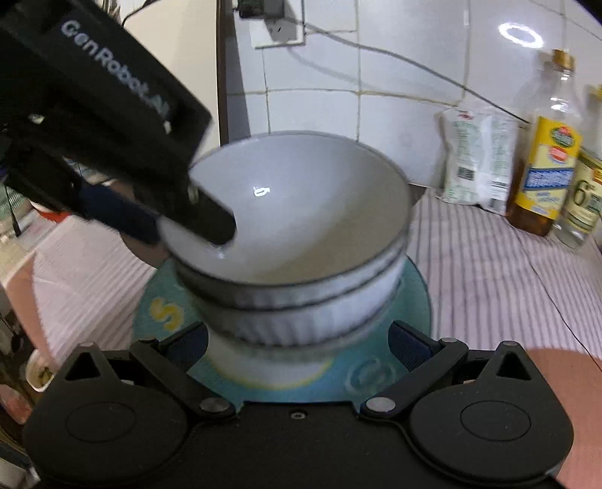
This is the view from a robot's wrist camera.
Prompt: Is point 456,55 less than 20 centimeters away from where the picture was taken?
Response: No

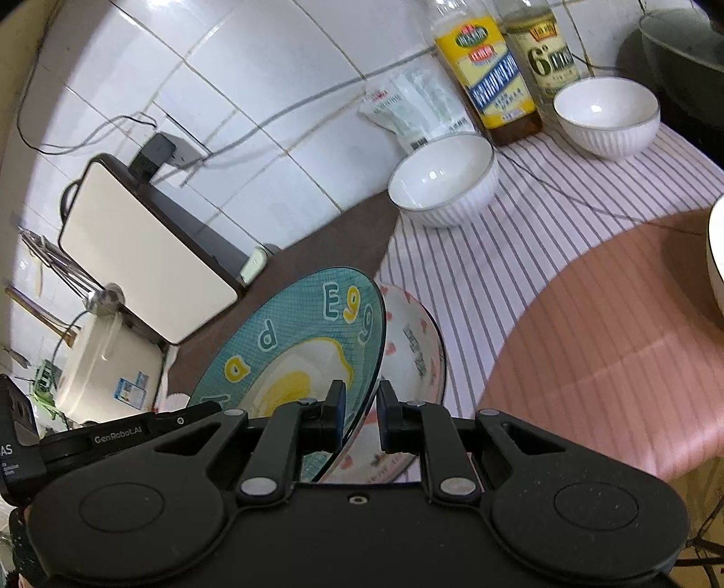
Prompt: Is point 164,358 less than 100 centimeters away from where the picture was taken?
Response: Yes

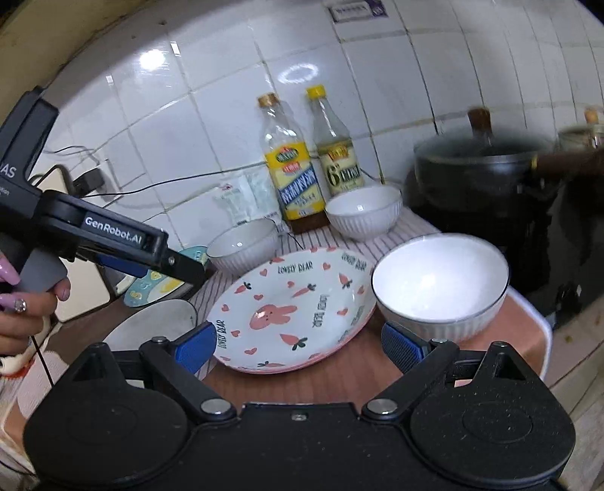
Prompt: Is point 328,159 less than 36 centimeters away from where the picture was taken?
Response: No

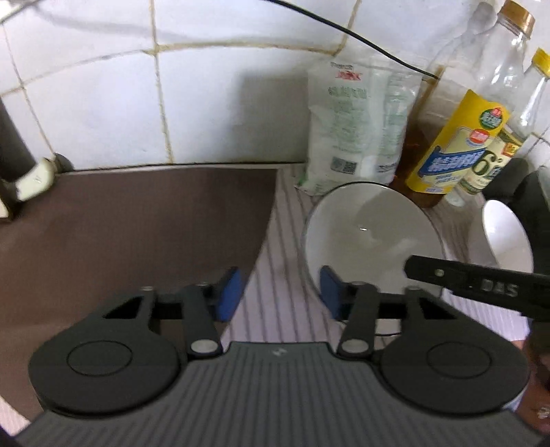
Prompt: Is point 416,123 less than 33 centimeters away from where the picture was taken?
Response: Yes

